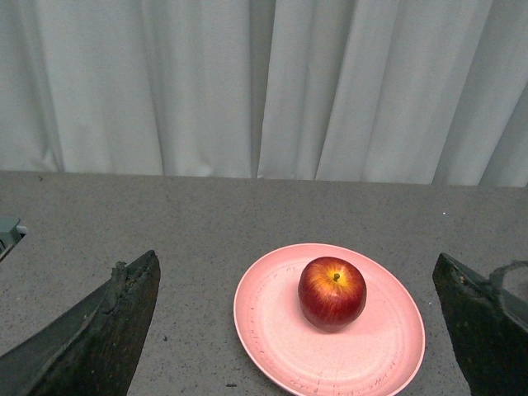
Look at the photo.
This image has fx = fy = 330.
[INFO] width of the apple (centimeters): 7.7
